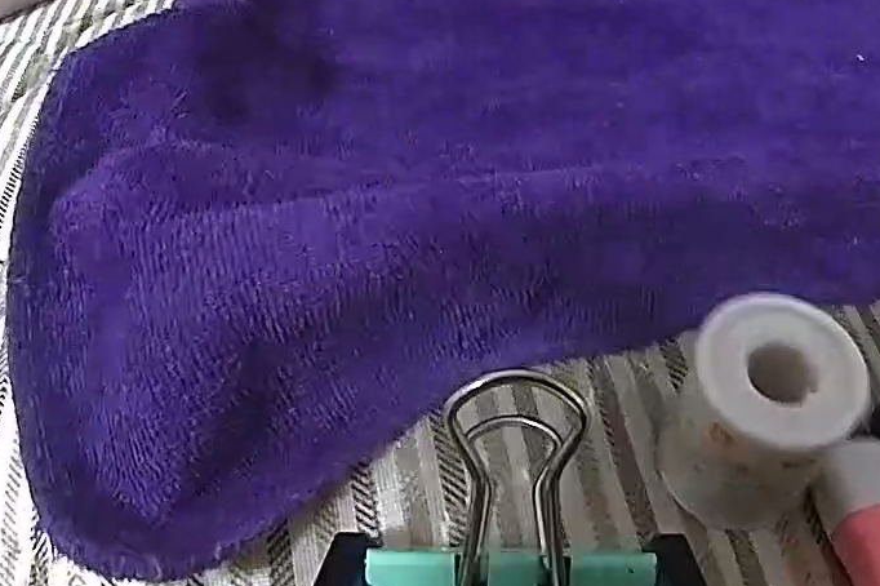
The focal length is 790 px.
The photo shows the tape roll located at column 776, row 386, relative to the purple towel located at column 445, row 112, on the right.
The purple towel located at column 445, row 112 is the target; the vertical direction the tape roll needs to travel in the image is up.
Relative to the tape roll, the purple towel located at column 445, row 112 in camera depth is farther.
